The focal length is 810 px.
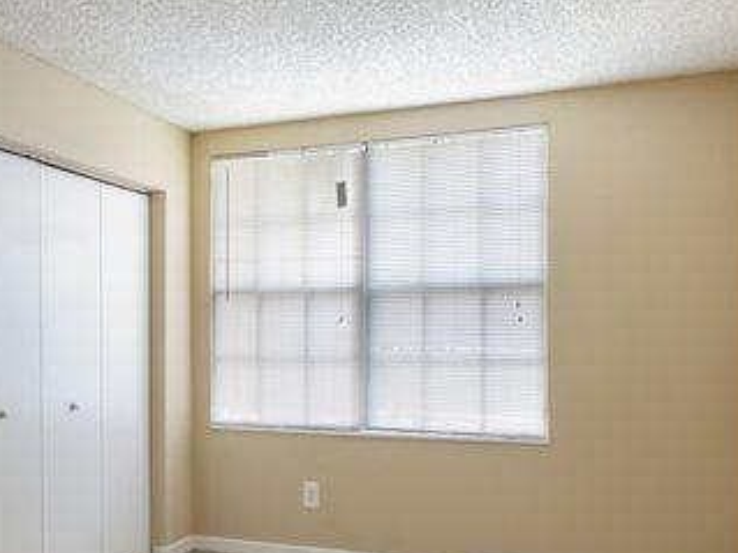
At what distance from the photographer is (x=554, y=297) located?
4.18m

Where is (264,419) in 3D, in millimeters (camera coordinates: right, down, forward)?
(-610, 840, 4639)

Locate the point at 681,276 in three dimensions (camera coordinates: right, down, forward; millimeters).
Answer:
(1450, 12, 4017)

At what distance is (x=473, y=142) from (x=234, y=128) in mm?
1377

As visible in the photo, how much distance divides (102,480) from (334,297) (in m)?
1.61

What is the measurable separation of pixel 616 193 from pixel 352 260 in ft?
4.52

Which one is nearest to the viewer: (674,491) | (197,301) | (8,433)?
(8,433)

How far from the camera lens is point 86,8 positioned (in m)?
3.01

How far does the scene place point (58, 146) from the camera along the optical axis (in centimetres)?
359

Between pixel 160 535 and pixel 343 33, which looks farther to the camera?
pixel 160 535

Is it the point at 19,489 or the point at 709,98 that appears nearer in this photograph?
the point at 19,489

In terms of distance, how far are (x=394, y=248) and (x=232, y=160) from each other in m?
1.12

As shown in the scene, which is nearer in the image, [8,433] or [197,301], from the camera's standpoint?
[8,433]

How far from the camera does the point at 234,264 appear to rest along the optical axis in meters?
4.73

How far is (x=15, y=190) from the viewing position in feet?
11.2

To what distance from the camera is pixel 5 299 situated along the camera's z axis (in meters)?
3.33

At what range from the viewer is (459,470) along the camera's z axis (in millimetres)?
4235

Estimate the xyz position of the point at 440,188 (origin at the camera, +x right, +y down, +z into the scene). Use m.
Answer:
(0.37, -0.46, 4.42)

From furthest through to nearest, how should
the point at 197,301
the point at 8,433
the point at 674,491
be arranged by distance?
1. the point at 197,301
2. the point at 674,491
3. the point at 8,433

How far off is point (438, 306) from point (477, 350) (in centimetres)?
31

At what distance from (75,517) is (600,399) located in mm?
2629

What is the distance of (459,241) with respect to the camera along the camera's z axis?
4.36 meters

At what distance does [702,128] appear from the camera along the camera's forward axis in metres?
4.04
